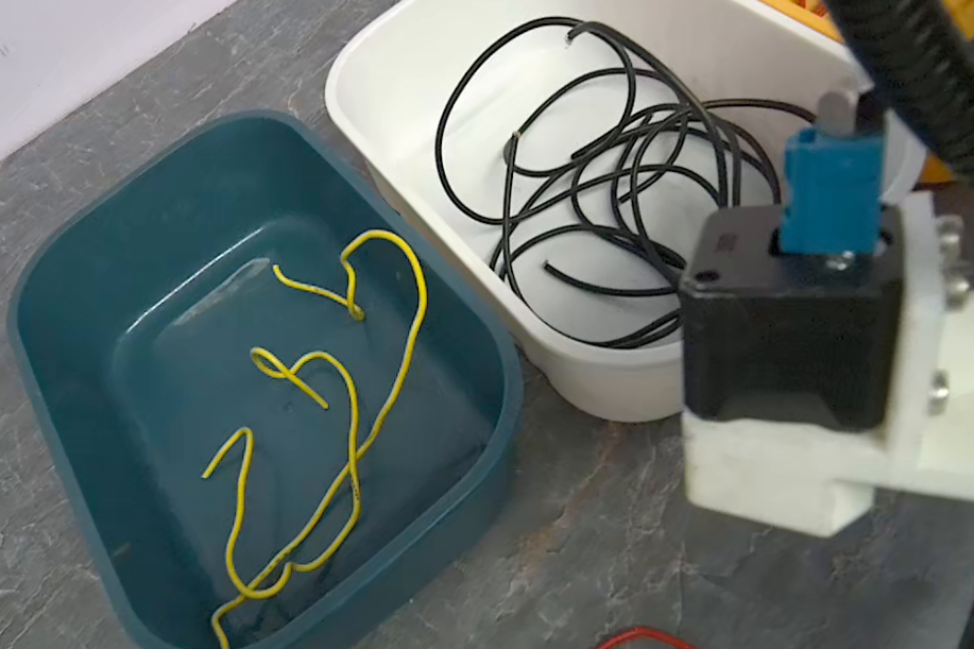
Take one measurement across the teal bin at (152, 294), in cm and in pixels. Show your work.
True span ≈ 16.6 cm
Edges: (84, 535), (438, 251)
Span in pixels = √((438 − 84)² + (535 − 251)²) = 454 px
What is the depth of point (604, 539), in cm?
28.0
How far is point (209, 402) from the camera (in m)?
0.359
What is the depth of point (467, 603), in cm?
28.2
